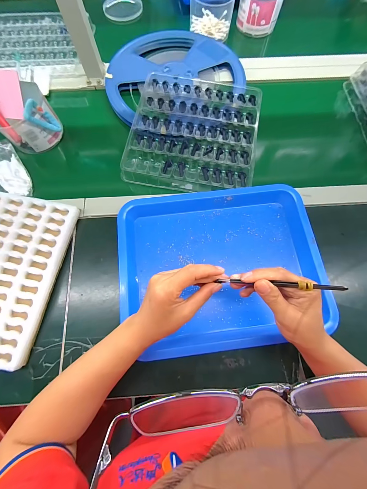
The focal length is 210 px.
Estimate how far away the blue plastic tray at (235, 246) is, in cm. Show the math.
Edge pixels: (118, 277), (328, 277)
Actual size: about 35.5 cm
Size in the image = 328 - 118 = 210 px
Depth = focal length * actual size / size in the image = 210 * 35.5 / 210 = 35.5 cm
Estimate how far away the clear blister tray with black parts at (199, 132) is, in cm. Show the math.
Edge pixels: (131, 127), (256, 144)
Actual size: about 26.5 cm
Size in the image = sqrt((256 - 131)^2 + (144 - 127)^2) = 126 px
Depth = focal length * actual size / size in the image = 210 * 26.5 / 126 = 44.2 cm
